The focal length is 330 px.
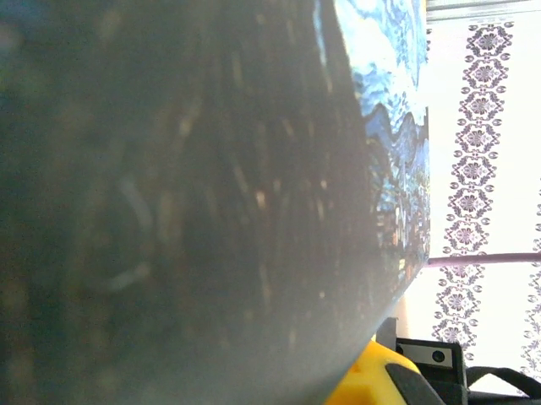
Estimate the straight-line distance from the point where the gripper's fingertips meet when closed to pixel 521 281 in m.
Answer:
0.641

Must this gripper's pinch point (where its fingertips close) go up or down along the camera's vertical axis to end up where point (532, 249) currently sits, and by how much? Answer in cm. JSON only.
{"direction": "down", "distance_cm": 4.0}

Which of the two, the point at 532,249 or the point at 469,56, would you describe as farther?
the point at 469,56

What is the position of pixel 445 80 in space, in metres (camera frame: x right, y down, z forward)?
(0.343, -0.238, 0.627)

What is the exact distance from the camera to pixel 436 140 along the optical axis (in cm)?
62.4

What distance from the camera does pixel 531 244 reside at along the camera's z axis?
556 mm

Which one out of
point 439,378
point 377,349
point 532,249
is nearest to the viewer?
point 377,349

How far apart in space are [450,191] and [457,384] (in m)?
0.525

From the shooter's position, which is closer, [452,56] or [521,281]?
[521,281]

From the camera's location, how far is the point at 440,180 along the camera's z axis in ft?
2.019

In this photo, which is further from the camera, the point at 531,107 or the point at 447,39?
the point at 447,39

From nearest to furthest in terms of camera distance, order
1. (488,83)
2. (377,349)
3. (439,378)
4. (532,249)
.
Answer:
(377,349) → (439,378) → (532,249) → (488,83)

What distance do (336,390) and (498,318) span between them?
0.657 m

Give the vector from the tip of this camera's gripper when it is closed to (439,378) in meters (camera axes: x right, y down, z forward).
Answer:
(0.087, 0.052, 0.070)

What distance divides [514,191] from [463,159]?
0.320 feet

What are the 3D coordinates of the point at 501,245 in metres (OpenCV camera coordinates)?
(0.411, 0.069, 0.571)

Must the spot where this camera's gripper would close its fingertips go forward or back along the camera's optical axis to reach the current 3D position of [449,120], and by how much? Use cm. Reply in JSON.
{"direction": "forward", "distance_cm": 52.5}

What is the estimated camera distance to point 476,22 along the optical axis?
2.010 feet

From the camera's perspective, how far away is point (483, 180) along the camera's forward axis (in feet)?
1.935

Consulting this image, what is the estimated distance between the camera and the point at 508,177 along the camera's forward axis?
1.889 feet

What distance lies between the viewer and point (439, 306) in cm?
59.7

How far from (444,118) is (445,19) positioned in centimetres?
19.2

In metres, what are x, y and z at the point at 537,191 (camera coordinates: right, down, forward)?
(0.463, -0.023, 0.559)

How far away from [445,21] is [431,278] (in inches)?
19.36

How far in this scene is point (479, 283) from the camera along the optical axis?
1.896 feet

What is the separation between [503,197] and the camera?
22.67 inches

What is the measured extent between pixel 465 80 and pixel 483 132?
0.104 m
